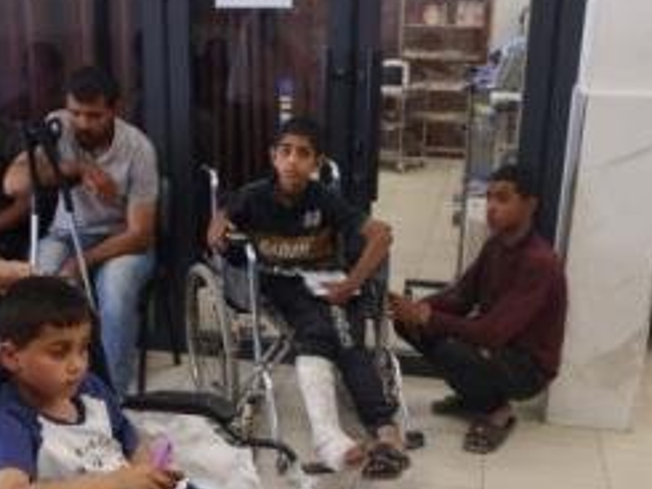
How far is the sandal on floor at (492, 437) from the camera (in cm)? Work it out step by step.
Opposite edges: (463, 438), (512, 431)
True size ≈ 15.7 cm
Size in the image = √((512 - 463)² + (438 - 431)²) = 49 px
Focal length ≈ 960 px
Distance = focal length × true size / size in the image = 960 × 15.7 / 49 = 307.6 cm
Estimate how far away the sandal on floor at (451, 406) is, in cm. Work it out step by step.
Opposite edges: (432, 404), (476, 414)
True size ≈ 15.5 cm
Size in the image = √((476 - 432)² + (414 - 404)²) = 45 px
Distance = focal length × true size / size in the image = 960 × 15.5 / 45 = 330.7 cm
